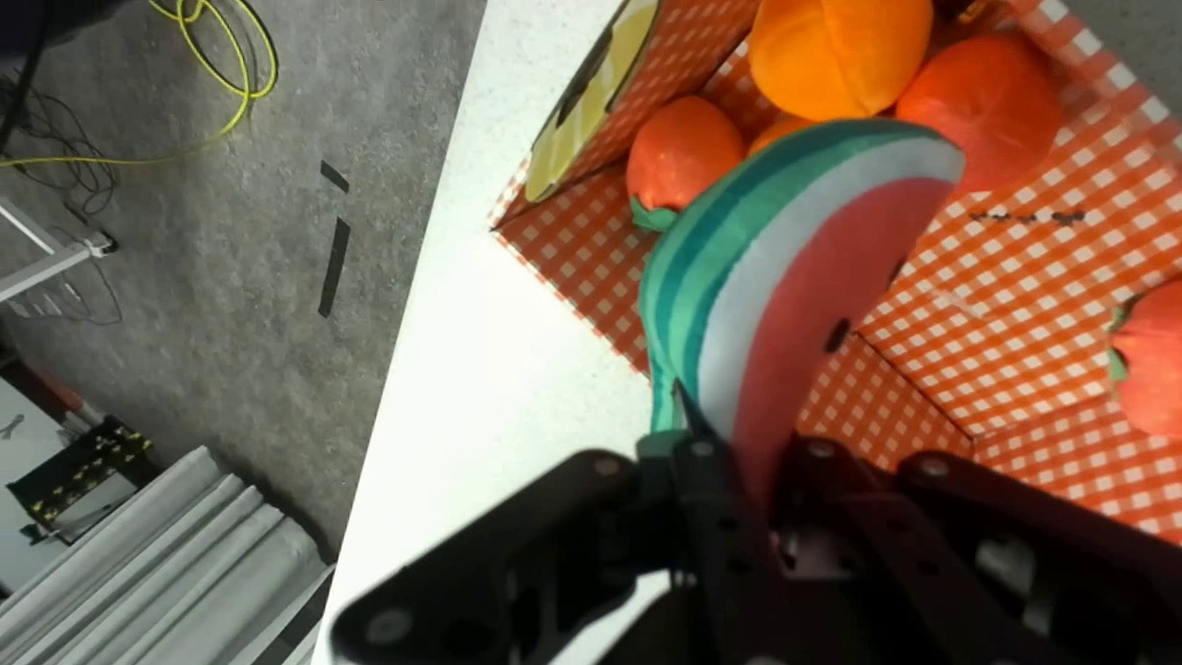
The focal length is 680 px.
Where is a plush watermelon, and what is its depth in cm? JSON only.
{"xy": [785, 268], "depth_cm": 11.8}
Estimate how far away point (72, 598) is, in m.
3.375
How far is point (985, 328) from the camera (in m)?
0.297
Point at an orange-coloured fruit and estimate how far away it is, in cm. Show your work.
Pixel: (840, 56)
Endpoints: (749, 60), (922, 60)
Size in the image = 922 − 749 = 173 px
Actual size ≈ 5.5 cm
Distance from the camera = focal length × actual size ÷ size in the image = 680 × 5.5 ÷ 173 = 21.6 cm
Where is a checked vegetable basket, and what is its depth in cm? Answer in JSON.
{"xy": [1044, 285], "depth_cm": 27.4}
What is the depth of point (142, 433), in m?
4.286
